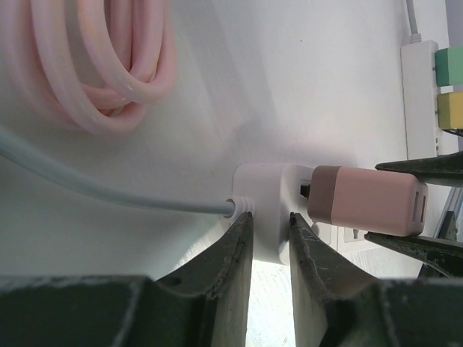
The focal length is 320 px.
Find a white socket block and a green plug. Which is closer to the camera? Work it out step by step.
White socket block: pixel (268, 182), depth ≈ 14.7 cm
Green plug: pixel (459, 61), depth ≈ 34.8 cm
Compare the depths: 14.7 < 34.8
Answer: white socket block
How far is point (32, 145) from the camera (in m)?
0.096
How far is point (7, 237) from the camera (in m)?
0.091
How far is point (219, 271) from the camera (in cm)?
8.1
